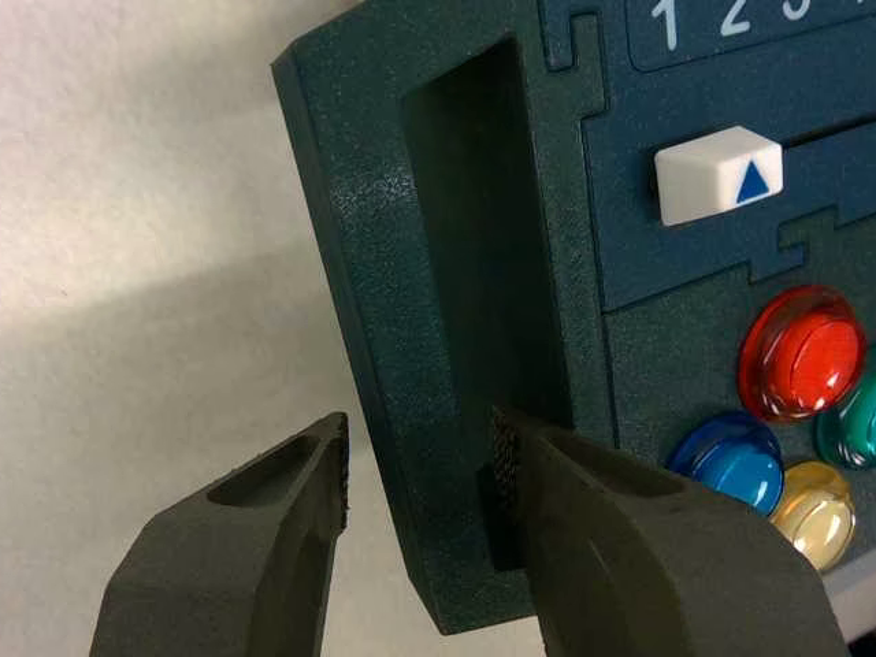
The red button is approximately 28 millimeters in width.
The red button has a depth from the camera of 126 millimeters.
